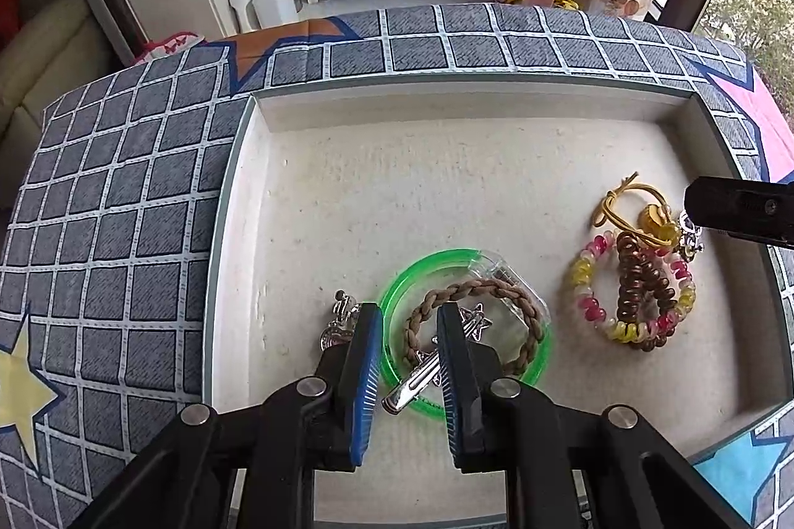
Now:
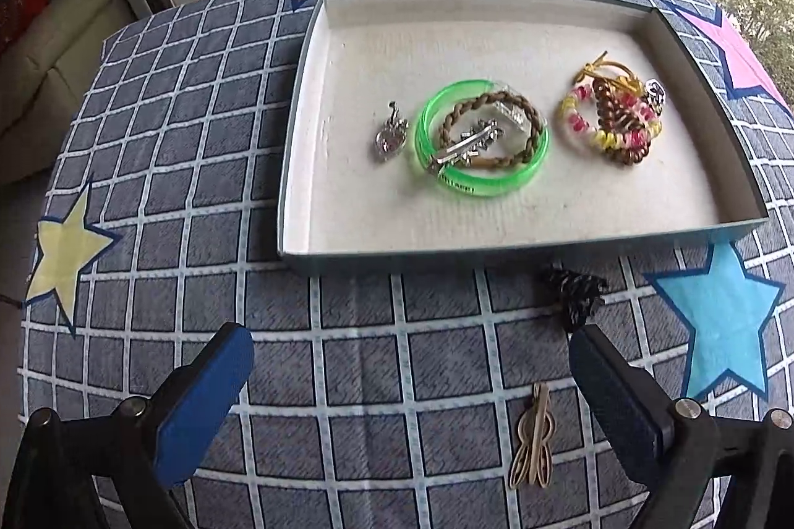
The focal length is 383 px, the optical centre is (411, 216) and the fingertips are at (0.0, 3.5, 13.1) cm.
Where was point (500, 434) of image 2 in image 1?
out of view
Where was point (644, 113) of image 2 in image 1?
[676, 270]
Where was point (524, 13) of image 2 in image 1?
[529, 105]
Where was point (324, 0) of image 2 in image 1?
[263, 90]
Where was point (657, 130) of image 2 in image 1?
[689, 301]
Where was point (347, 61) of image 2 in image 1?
[290, 190]
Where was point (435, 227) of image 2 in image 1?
[396, 457]
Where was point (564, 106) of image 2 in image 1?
[575, 277]
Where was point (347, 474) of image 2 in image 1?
out of view
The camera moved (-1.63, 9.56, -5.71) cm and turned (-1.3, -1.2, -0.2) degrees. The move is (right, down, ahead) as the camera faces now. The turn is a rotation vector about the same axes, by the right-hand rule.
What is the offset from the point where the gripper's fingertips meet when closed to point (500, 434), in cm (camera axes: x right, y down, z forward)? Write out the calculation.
Same point in image 1: out of view, so can't triangulate
Depth by eye ≈ 15.8 cm
Right of the camera ≈ 4.3 cm
Down from the camera ≈ 10.4 cm
From the fingertips = (right, down, depth) - fingertips = (4.3, 10.4, 15.8) - (0.0, 3.5, 13.1) = (4.3, 6.9, 2.7) cm
Between the fingers? no
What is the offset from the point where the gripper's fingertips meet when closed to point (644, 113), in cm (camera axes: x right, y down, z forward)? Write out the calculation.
Same point in image 1: (676, 270)
Lens distortion: too large to triangulate
Depth by eye ≈ 22.1 cm
Right of the camera ≈ 16.1 cm
Down from the camera ≈ -7.1 cm
From the fingertips = (right, down, depth) - fingertips = (16.1, -7.1, 22.1) - (0.0, 3.5, 13.1) = (16.1, -10.6, 9.0) cm
Between the fingers? no
